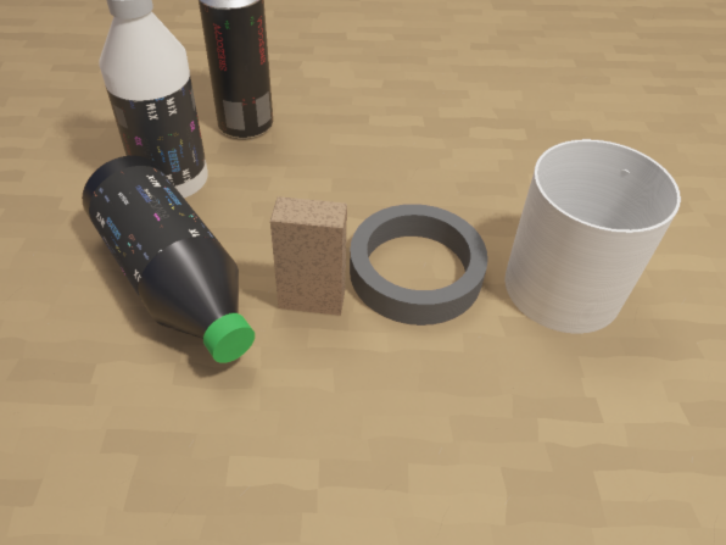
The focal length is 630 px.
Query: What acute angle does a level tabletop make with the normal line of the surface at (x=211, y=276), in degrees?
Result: 55
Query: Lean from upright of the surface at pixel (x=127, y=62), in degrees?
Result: 30
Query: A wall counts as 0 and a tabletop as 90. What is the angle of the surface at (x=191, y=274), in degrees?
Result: 60
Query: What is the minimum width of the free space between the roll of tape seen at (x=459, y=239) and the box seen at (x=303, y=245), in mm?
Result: 7
